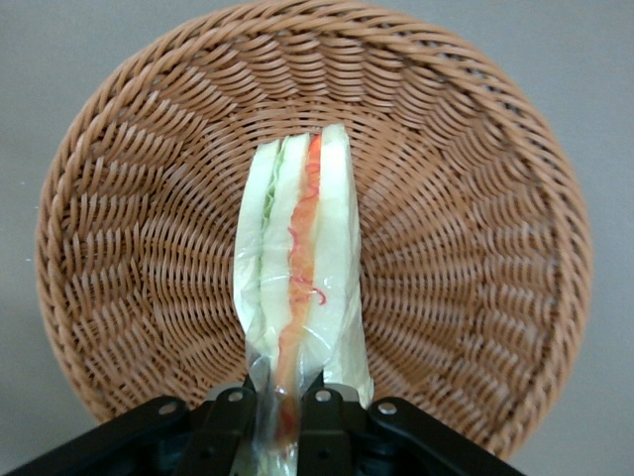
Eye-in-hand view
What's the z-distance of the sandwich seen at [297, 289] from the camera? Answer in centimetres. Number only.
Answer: 15.1
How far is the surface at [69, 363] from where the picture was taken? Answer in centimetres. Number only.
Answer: 21.9
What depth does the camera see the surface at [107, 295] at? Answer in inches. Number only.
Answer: 9.2
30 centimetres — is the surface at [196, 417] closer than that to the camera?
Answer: yep
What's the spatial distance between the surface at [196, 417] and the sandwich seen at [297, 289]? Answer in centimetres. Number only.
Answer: 5.8
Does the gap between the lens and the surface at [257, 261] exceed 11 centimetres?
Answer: yep
